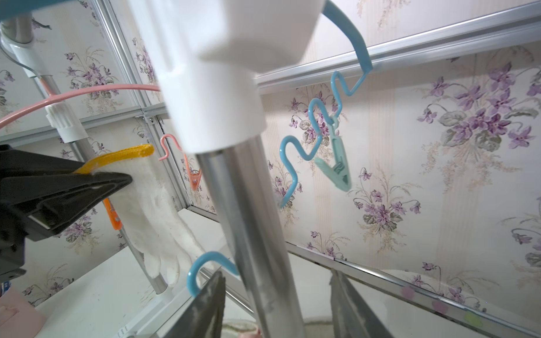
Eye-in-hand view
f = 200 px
Operator: Need to know how much deeper the spot at pixel (148, 136) is than the spot at pixel (452, 270). (in mm) Just the number.
Robot: 406
Operator: What's the camera's distance to the spot at pixel (459, 121)? (in mm) Just the number.
Robot: 278
Operator: Compute the depth of the spot at pixel (376, 12) in camera coordinates. (in mm) Just the number.
Robot: 290
Operator: Find the real distance, not the image one, between the spot at pixel (459, 121) and the spot at pixel (148, 136). (in mm) Just the number.
Robot: 887
Operator: From where the camera sits, does the spot at pixel (89, 260) lie nearer than the spot at pixel (473, 107)? Write 1 for yes and 0 for no.
Robot: 0
Operator: does the camera sit more than 520 mm from the spot at pixel (459, 326)
Write 1 for yes and 0 for no.
Robot: 0
Operator: distance the spot at pixel (473, 107) and the spot at pixel (459, 326)
(in mm) Just the number.
Robot: 309
Operator: Report the point-to-point distance between the spot at pixel (89, 260) and the spot at pixel (452, 270). (in mm) Just the number.
Robot: 992
